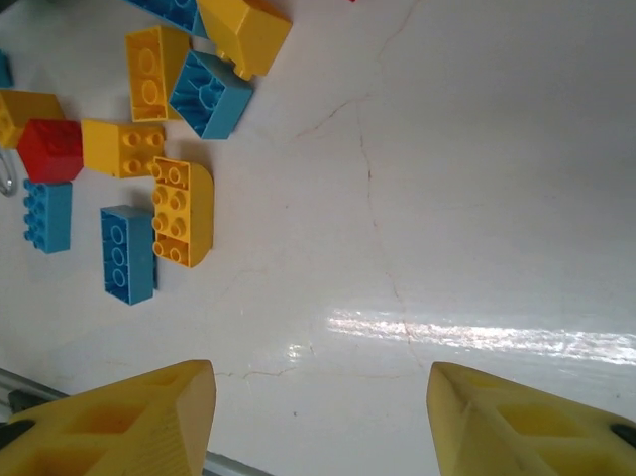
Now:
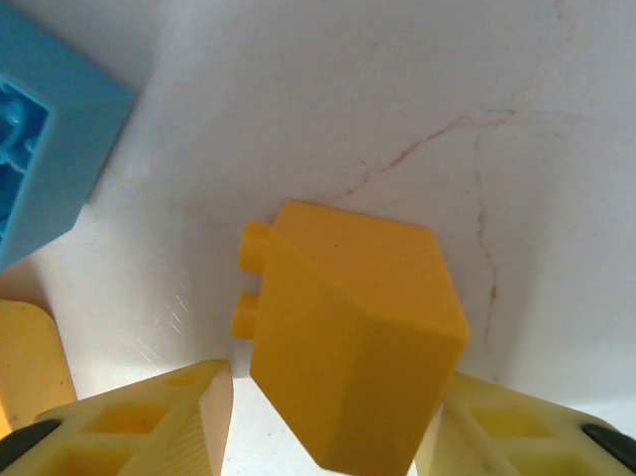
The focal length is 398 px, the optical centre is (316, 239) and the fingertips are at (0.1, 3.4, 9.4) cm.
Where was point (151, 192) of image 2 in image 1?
[259, 130]
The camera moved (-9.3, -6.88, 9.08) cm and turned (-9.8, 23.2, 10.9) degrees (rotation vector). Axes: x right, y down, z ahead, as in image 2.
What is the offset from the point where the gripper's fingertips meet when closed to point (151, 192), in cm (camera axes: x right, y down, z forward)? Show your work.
Match in image 1: (259, 130)
Lens distortion: small
Corrected for the turn = (259, 130) rotated by (9.8, -23.2, -10.9) degrees = (28, 59)
Parallax in y = 59 - 192 = -133 px
Pixels from centre = 59 - 239 = -180 px
Depth = (focal length · move down - pixels from centre · move ahead) / parallax = (398 · (-6.88) - (-180) · 9.08) / (-133) = (-2738.24 - (-1634.4)) / (-133) = -1103.84 / (-133) = 8.3 cm
Right of the camera = (x - centre x) · depth / focal length = (151 - 316) · 8.3 / 398 = -3.4 cm
Down from the camera = (y - centre y) · depth / focal length = (192 - 239) · 8.3 / 398 = -1.0 cm
Offset = (right, down, depth) - fingertips = (-3.4, -1.0, 8.3) - (0.1, 3.4, 9.4) = (-3.5, -4.4, -1.1) cm
Between the fingers? no
